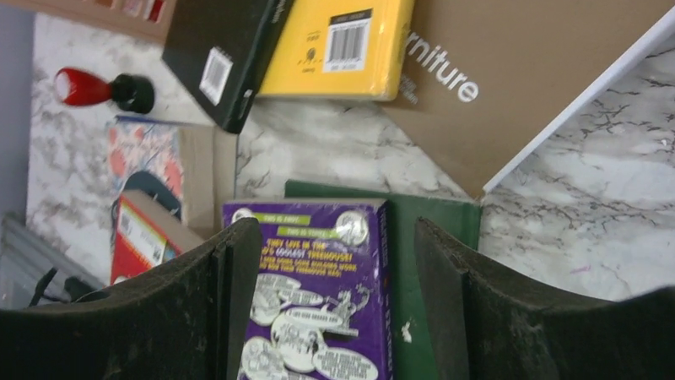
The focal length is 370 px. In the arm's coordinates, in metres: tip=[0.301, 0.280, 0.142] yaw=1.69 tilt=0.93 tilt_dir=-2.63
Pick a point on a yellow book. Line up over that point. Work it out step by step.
Yellow book: pixel (337, 57)
Going straight down, the gripper lands at: (418, 201)
Error right in the image ~ -0.030 m
Error up in the image ~ 0.087 m
Image right, in the arm's axes = (cos(yaw), sin(yaw)) = (cos(1.69), sin(1.69)) = (-0.119, 0.993)
Image up, in the arm's axes = (-sin(yaw), cos(yaw)) = (-0.993, -0.119)
Move = error right * image right + error up * image up = -0.030 * (-0.119, 0.993) + 0.087 * (-0.993, -0.119) = (-0.083, -0.040) m
New position = tip + move = (0.301, 0.280) + (-0.083, -0.040) = (0.218, 0.240) m
Distance to move = sqrt((-0.083)**2 + (-0.040)**2) = 0.092 m
Already lined up (within 0.02 m)? 0.092 >= 0.02, so no
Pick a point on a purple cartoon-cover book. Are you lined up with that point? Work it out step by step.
Purple cartoon-cover book: pixel (318, 333)
Going straight down, the gripper lands at: (418, 201)
Error right in the image ~ -0.068 m
Error up in the image ~ -0.097 m
Image right, in the arm's axes = (cos(yaw), sin(yaw)) = (cos(1.69), sin(1.69)) = (-0.119, 0.993)
Image up, in the arm's axes = (-sin(yaw), cos(yaw)) = (-0.993, -0.119)
Move = error right * image right + error up * image up = -0.068 * (-0.119, 0.993) + (-0.097) * (-0.993, -0.119) = (0.104, -0.056) m
New position = tip + move = (0.301, 0.280) + (0.104, -0.056) = (0.405, 0.224) m
Distance to move = sqrt(0.104**2 + (-0.056)**2) = 0.118 m
Lined up (within 0.02 m)? 0.118 >= 0.02, so no
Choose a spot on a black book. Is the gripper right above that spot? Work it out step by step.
Black book: pixel (234, 8)
Going straight down, the gripper lands at: (418, 201)
Error right in the image ~ -0.118 m
Error up in the image ~ 0.137 m
Image right, in the arm's axes = (cos(yaw), sin(yaw)) = (cos(1.69), sin(1.69)) = (-0.119, 0.993)
Image up, in the arm's axes = (-sin(yaw), cos(yaw)) = (-0.993, -0.119)
Move = error right * image right + error up * image up = -0.118 * (-0.119, 0.993) + 0.137 * (-0.993, -0.119) = (-0.122, -0.133) m
New position = tip + move = (0.301, 0.280) + (-0.122, -0.133) = (0.179, 0.147) m
Distance to move = sqrt((-0.122)**2 + (-0.133)**2) = 0.180 m
Lined up (within 0.02 m)? 0.180 >= 0.02, so no
